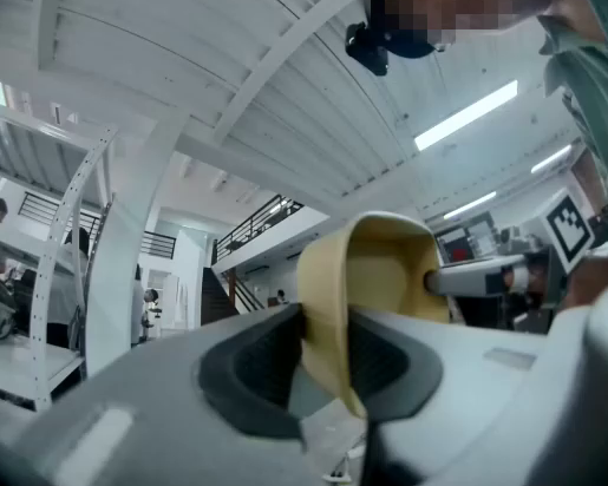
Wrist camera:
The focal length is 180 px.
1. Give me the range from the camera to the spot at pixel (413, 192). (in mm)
2797
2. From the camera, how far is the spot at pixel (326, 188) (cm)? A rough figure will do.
244
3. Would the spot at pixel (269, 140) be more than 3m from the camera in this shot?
no
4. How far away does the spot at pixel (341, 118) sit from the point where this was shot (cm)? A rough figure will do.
141
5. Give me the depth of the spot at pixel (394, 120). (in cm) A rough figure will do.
143
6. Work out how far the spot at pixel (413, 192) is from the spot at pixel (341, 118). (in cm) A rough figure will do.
215
